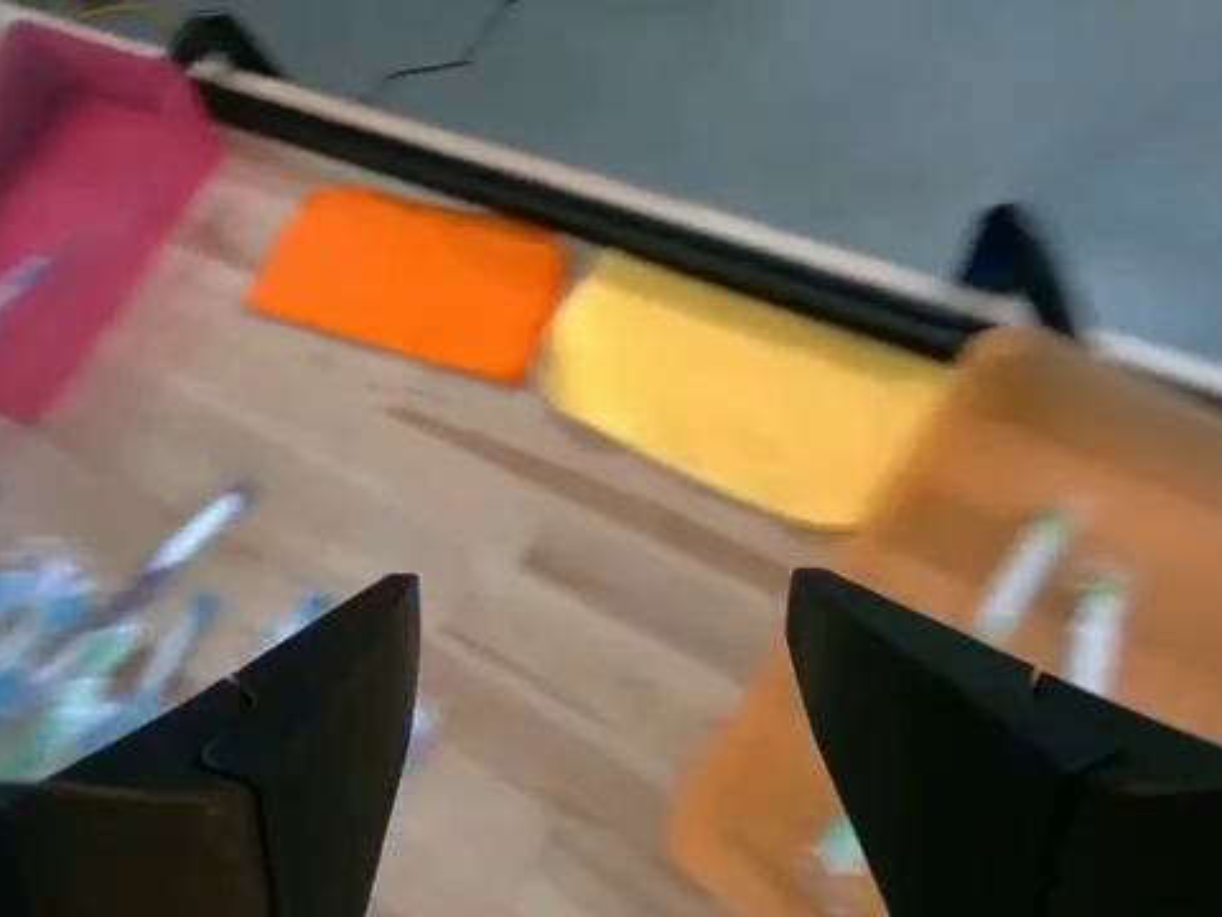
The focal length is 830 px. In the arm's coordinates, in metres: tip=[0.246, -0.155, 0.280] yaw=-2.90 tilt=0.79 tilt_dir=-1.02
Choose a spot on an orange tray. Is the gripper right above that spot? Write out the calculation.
Orange tray: at (1200, 495)
Where the gripper would land: (755, 733)
Offset right in the picture ≈ 0.189 m
Offset up in the picture ≈ 0.088 m
Picture right, in the arm's axes = (cos(yaw), sin(yaw)) = (cos(-2.90), sin(-2.90)) = (-0.971, -0.239)
Picture up, in the arm's axes = (-sin(yaw), cos(yaw)) = (0.239, -0.971)
Move = offset right × picture right + offset up × picture up = 0.189 × (-0.971, -0.239) + 0.088 × (0.239, -0.971) = (-0.162, -0.131) m
New position = tip + move = (0.246, -0.155) + (-0.162, -0.131) = (0.084, -0.286) m
Length of the move = √((-0.162)² + (-0.131)²) = 0.208 m
Lined up (within 0.02 m)? 0.208 ≥ 0.02, so no
